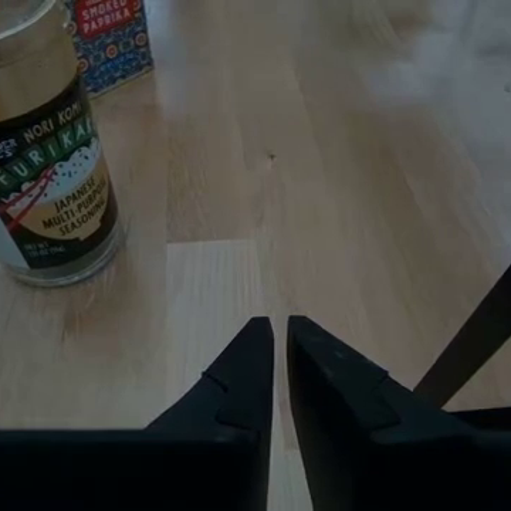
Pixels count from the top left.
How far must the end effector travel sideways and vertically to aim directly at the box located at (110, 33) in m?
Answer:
left: 0.089; up: 0.086
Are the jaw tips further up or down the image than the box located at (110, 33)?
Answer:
down
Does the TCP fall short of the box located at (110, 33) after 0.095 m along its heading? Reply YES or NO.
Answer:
YES
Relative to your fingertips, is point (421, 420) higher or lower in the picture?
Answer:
lower
